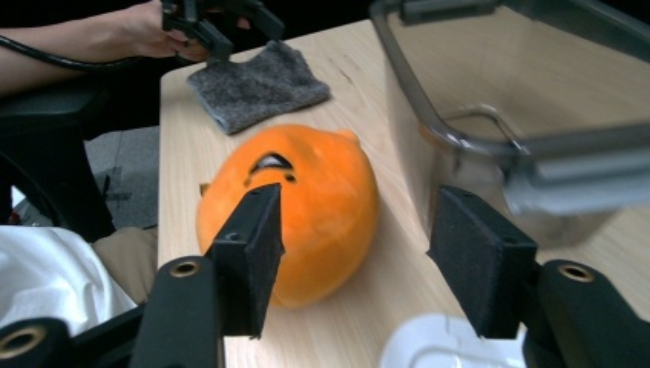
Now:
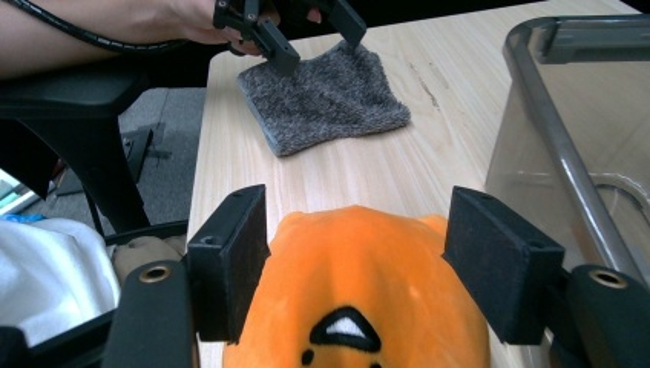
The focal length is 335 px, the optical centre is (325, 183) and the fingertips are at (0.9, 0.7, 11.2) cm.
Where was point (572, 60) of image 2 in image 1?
[421, 21]
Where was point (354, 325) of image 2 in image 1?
[275, 160]
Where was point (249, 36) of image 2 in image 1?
[191, 34]
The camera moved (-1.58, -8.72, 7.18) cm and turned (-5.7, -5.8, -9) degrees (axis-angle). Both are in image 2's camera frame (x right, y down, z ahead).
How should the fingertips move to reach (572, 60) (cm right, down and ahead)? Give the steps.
Match in image 1: (421, 21)
Lens distortion: small
With the camera's turn undone = (421, 21) rotated by (5.7, 5.8, 9) degrees = (495, -8)
Parallax in x = 495 − 572 = -77 px
Pixels from centre = 495 − 325 = 170 px
Depth = (focal length × move right − pixels from centre × move ahead) ÷ parallax = (335 × (-1.58) − 170 × 7.18) ÷ (-77) = (-529.3 − 1220.6) ÷ (-77) = -1749.9 ÷ (-77) = 22.7 cm
Right of the camera ≈ 17.0 cm
Down from the camera ≈ -8.5 cm
From the fingertips = (right, down, depth) − fingertips = (17.0, -8.5, 22.7) − (0.9, 0.7, 11.2) = (16.1, -9.2, 11.5) cm
Would the fingertips close on that exact spot? no
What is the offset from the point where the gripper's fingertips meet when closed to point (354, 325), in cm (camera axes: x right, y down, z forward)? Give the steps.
Match in image 1: (275, 160)
Lens distortion: small
With the camera's turn undone = (275, 160) rotated by (5.7, 5.8, 9) degrees = (316, 122)
Parallax in y = 122 − 325 = -203 px
Pixels from centre = 122 − 183 = -61 px
Depth = (focal length × move down − pixels from centre × move ahead) ÷ parallax = (335 × (-8.72) − (-61) × 7.18) ÷ (-203) = (-2921.2 − (-437.98)) ÷ (-203) = -2483.22 ÷ (-203) = 12.2 cm
Right of the camera = (x − centre x) × depth ÷ focal length = (354 − 325) × 12.2 ÷ 335 = 1.1 cm
Down from the camera = (y − centre y) × depth ÷ focal length = (325 − 183) × 12.2 ÷ 335 = 5.2 cm
From the fingertips = (right, down, depth) − fingertips = (1.1, 5.2, 12.2) − (0.9, 0.7, 11.2) = (0.2, 4.5, 1.0) cm
Would the fingertips close on that exact spot? no
